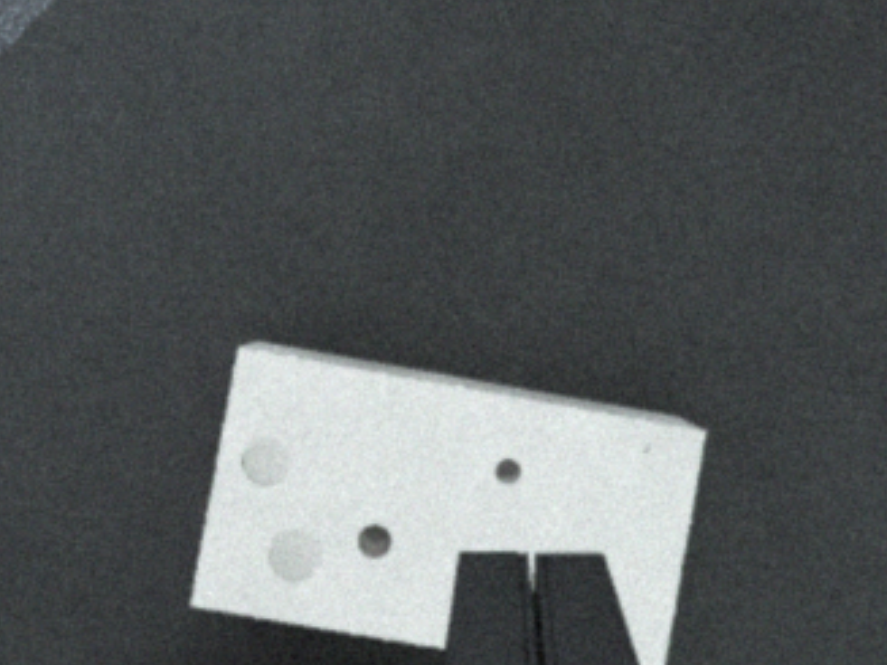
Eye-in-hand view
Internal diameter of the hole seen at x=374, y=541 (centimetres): 1.3 cm
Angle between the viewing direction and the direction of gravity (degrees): 3°
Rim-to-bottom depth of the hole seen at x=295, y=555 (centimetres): 0.5 cm
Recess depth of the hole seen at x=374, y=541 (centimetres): 2.6 cm
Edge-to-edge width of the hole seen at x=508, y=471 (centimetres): 1.0 cm
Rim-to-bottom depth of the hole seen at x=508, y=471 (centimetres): 1.5 cm
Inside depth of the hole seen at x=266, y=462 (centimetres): 0.4 cm
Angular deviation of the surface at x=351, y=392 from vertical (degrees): 90°
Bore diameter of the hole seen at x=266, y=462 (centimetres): 1.9 cm
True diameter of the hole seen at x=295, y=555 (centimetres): 2.0 cm
